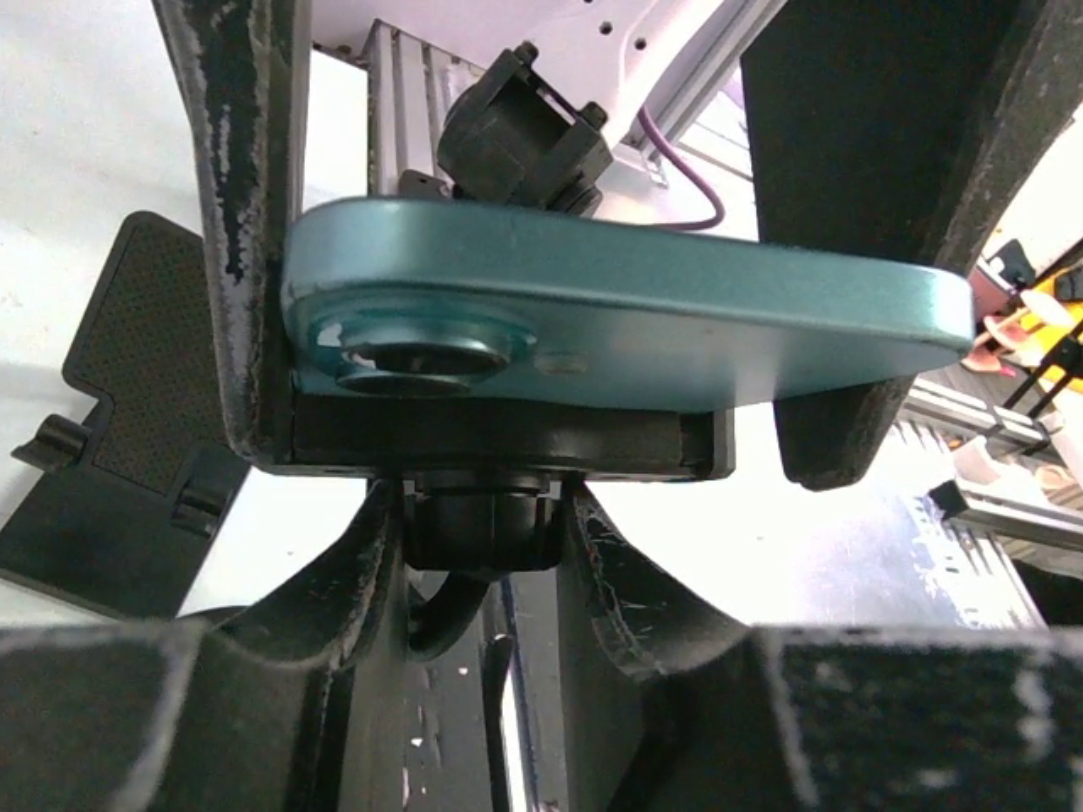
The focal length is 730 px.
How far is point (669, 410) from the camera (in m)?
0.106
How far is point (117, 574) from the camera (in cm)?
27.6
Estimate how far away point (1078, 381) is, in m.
2.787
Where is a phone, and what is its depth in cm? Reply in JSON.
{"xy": [457, 300], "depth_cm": 5.9}
